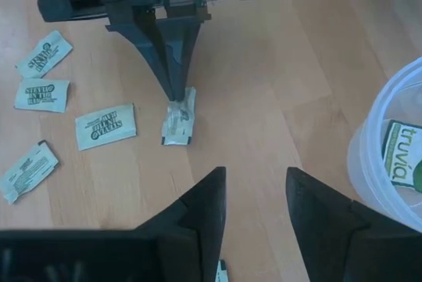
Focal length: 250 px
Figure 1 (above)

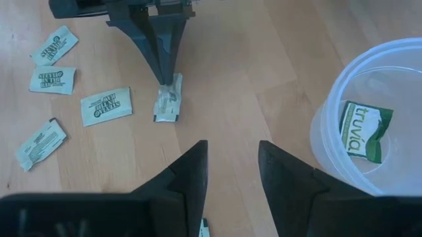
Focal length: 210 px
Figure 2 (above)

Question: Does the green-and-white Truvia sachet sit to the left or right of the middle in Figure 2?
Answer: right

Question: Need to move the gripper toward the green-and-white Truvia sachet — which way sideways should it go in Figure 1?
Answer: right

